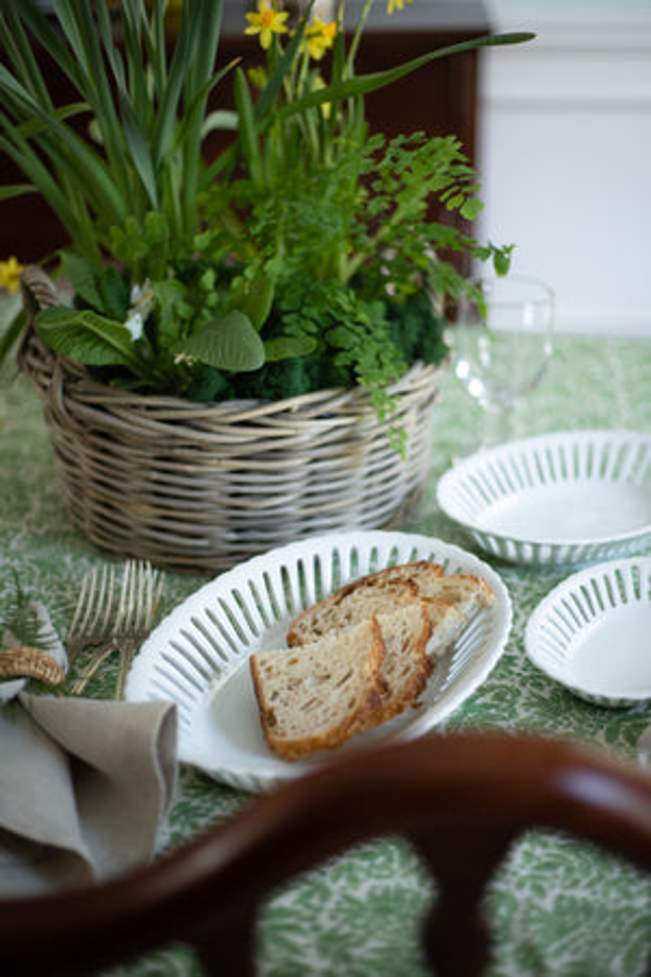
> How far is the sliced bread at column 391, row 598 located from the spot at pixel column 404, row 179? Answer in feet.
1.1 ft
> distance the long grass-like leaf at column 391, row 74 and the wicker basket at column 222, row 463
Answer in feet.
1.1 ft
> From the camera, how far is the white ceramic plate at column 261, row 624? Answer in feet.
4.0 ft
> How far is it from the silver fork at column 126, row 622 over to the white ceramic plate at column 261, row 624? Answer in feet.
0.3 ft
